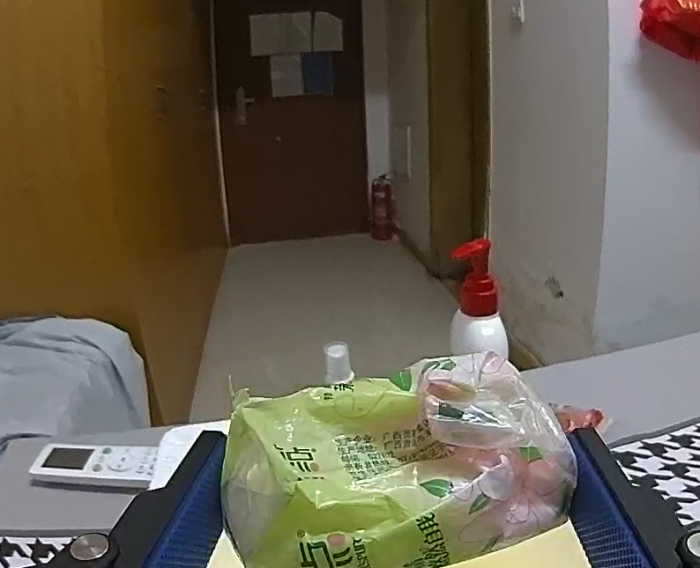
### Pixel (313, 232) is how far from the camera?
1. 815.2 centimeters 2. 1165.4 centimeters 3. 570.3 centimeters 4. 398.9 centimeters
4

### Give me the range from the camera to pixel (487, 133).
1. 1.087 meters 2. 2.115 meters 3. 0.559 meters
2

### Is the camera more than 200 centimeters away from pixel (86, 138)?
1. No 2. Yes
1

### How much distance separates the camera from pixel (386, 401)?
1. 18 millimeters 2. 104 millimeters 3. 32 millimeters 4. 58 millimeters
2

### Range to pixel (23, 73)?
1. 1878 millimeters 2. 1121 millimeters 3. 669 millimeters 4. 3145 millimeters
2

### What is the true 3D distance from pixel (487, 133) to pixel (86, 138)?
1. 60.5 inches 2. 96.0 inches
1

